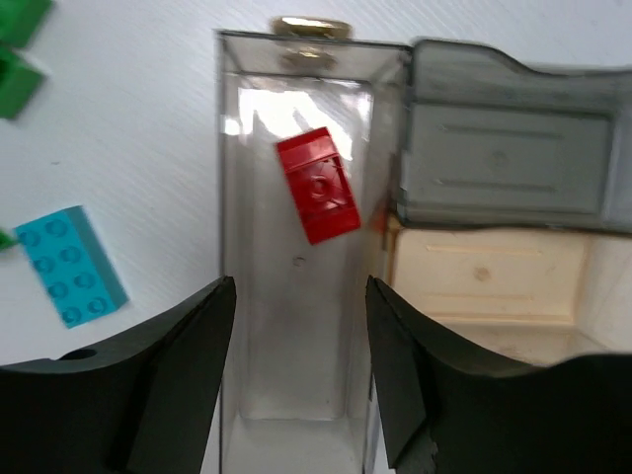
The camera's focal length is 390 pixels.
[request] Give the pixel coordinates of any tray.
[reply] (390, 237)
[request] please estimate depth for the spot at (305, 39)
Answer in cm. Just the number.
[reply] 15.9
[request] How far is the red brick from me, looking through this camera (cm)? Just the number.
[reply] 21.3
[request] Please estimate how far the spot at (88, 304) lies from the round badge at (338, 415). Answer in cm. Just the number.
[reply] Round badge not visible.
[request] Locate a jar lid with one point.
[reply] Not in view.
